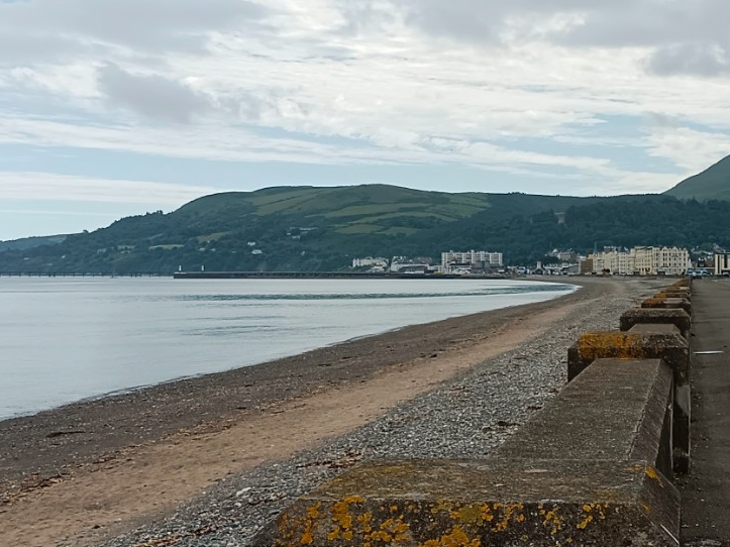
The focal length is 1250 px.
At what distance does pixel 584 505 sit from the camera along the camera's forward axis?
286 cm

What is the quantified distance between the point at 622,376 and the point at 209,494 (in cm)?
377

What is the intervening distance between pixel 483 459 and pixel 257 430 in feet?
35.1

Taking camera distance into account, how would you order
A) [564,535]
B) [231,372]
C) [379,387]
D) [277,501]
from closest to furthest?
[564,535] < [277,501] < [379,387] < [231,372]

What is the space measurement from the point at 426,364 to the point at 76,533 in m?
15.5

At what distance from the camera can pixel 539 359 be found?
1977 cm

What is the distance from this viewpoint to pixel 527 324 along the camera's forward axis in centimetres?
4212

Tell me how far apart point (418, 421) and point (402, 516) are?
9.27 meters

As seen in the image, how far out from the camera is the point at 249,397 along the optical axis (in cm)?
1951

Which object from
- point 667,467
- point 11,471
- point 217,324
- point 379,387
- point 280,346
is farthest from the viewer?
point 217,324

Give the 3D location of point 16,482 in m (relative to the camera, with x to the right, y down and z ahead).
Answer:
(-3.11, 1.91, 12.06)

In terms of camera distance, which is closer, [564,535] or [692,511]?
[564,535]

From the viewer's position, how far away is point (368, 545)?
289 cm

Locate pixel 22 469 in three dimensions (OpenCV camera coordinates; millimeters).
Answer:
(-3342, 1956, 13157)

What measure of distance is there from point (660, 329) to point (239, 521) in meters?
3.81

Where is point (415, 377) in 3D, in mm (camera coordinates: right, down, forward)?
(838, 1690, 20276)

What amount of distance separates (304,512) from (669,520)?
0.93m

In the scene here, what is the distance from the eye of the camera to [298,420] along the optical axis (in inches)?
588

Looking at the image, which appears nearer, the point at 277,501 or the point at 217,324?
the point at 277,501

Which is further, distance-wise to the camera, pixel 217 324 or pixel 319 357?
pixel 217 324

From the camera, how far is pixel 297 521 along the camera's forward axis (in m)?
2.99

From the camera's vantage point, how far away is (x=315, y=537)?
2.94 m

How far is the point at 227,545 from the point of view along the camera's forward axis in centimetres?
657
